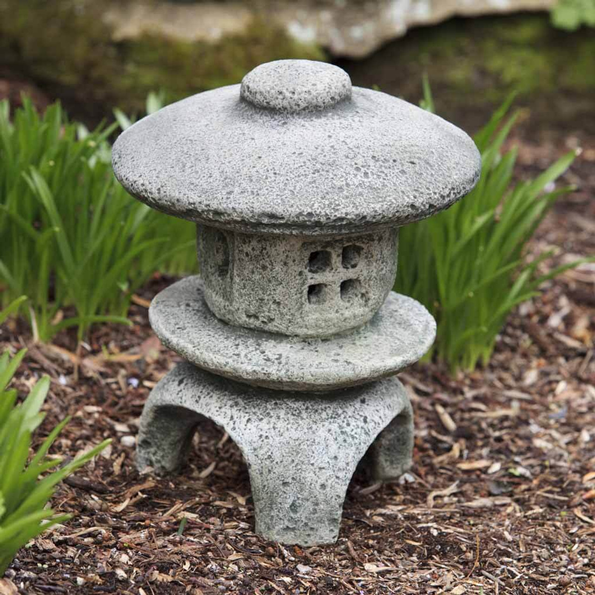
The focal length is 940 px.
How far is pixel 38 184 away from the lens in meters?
3.03

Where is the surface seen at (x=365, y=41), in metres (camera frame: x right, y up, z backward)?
(0.38, 1.45, -5.30)

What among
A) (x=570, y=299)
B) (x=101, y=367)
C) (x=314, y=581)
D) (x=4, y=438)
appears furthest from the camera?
(x=570, y=299)

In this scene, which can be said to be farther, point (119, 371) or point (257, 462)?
point (119, 371)

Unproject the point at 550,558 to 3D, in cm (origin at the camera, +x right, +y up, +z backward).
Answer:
(70, -72, -259)

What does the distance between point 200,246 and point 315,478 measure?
71cm

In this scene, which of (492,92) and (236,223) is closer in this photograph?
(236,223)

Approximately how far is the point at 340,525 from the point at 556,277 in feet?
6.88

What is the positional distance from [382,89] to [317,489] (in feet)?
11.2

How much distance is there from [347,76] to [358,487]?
1.27 metres

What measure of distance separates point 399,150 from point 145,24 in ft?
10.2

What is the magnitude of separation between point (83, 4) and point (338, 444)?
3360mm

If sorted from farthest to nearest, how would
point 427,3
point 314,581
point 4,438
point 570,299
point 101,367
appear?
point 427,3 → point 570,299 → point 101,367 → point 314,581 → point 4,438

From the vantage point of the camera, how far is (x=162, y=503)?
2674 millimetres

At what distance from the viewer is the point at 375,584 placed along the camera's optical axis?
7.83ft

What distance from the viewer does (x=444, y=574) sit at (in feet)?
8.04

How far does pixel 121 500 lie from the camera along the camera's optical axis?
267 centimetres

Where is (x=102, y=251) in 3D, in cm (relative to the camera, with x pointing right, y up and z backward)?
(-66, 16, -318)

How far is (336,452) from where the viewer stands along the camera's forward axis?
2473 mm

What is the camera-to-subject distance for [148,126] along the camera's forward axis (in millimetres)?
2449

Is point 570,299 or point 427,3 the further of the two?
point 427,3

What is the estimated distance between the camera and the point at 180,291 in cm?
279

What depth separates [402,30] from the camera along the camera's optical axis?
5309 mm
